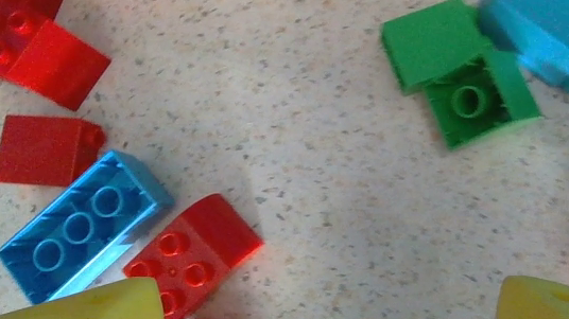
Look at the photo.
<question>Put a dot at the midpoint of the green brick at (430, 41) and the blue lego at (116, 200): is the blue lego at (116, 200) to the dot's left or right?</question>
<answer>left</answer>
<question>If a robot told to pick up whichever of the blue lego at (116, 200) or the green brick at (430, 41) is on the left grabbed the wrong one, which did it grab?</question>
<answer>the green brick</answer>
